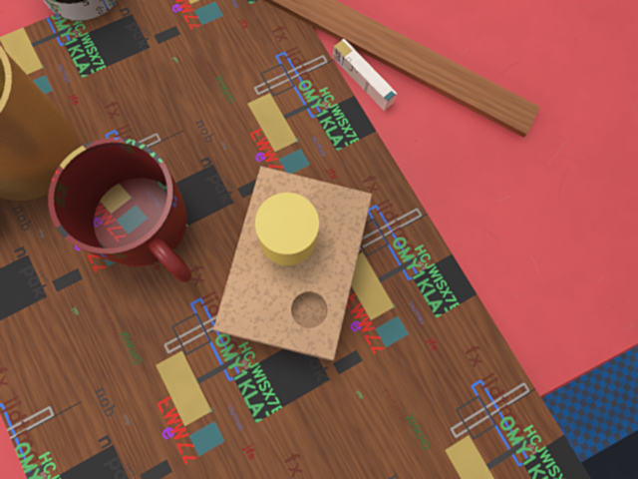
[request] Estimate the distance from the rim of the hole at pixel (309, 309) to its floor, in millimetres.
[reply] 14
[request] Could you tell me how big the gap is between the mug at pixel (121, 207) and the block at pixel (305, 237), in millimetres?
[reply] 26
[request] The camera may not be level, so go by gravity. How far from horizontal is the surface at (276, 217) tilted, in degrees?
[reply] 0
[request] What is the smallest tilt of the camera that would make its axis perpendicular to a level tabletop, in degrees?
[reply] 14
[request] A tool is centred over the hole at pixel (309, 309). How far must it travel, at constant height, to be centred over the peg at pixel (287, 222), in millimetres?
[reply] 52
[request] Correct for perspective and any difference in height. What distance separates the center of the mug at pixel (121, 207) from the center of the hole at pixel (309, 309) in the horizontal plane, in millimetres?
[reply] 147
